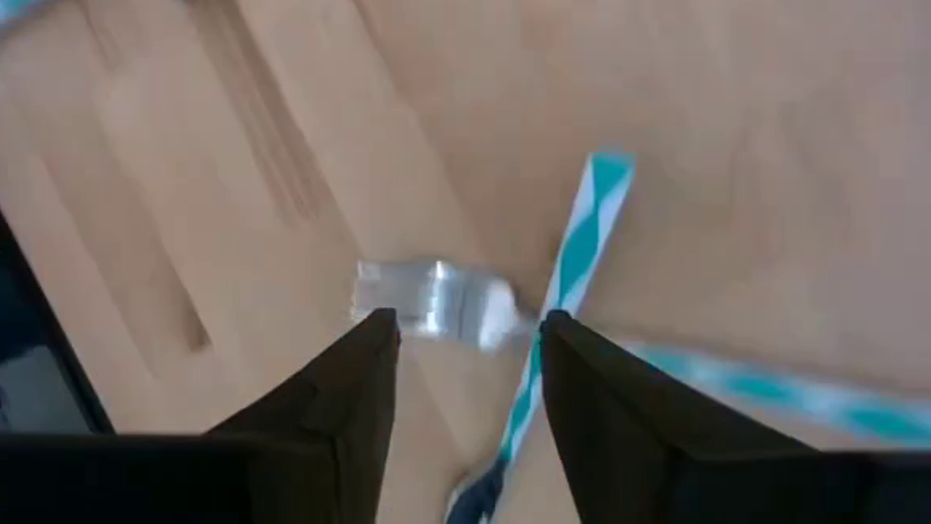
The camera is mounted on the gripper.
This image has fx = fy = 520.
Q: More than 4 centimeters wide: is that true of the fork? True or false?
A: false
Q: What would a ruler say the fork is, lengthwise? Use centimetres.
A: 7.0 centimeters
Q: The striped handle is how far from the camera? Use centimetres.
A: 16.9 centimeters
